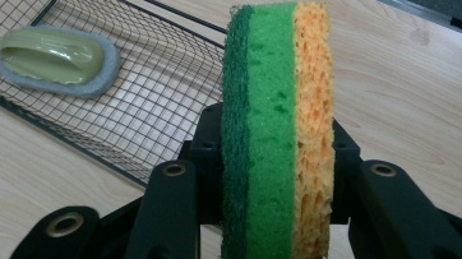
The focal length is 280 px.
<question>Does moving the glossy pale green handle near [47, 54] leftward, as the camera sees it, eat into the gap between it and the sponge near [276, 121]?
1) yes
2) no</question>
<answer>2</answer>
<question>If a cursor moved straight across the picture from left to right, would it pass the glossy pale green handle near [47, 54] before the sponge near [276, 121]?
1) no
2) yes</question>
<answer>2</answer>
